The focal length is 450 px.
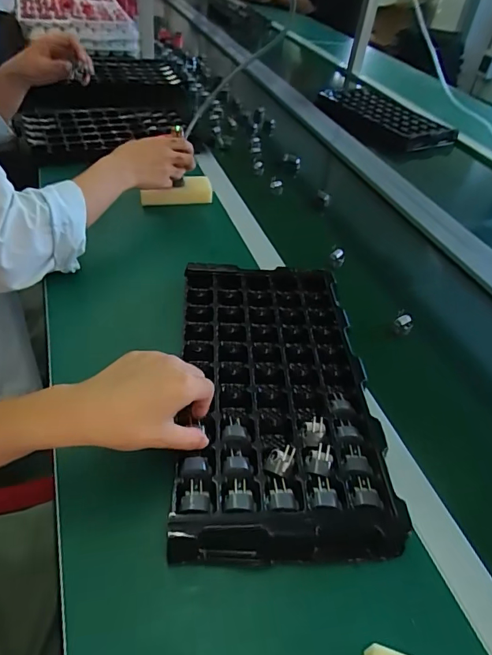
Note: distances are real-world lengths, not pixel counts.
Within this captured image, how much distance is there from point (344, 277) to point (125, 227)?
2.534 feet

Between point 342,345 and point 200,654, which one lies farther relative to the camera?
point 342,345

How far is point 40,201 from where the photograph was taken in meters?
0.53

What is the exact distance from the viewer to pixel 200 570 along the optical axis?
36.7 centimetres

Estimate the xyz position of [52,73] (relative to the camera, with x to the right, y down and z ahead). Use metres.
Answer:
(-0.325, -0.428, 0.753)

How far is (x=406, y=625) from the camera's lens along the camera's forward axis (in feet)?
1.15

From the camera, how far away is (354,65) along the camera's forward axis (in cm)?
141.7

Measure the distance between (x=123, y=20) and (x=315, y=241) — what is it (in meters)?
0.90

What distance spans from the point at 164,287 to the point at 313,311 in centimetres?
24.6

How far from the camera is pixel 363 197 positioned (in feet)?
3.60

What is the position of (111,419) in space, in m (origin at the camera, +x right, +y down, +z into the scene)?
(-0.104, 0.071, 0.348)

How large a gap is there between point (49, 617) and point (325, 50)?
2001 mm

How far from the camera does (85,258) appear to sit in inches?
26.60

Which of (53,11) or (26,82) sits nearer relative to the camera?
(26,82)

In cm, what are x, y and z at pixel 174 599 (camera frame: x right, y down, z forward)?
(-5.6, 21.3, 35.2)

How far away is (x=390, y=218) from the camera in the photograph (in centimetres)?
110.7

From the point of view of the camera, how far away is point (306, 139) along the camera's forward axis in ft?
3.56

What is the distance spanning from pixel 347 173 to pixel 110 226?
0.63 metres

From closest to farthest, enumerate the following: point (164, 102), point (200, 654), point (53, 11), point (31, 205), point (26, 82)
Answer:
point (200, 654) → point (31, 205) → point (26, 82) → point (164, 102) → point (53, 11)

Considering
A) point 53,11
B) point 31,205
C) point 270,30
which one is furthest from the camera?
point 270,30

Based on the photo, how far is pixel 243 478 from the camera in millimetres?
400

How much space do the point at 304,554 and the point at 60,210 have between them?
0.46 metres

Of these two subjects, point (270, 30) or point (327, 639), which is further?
point (270, 30)
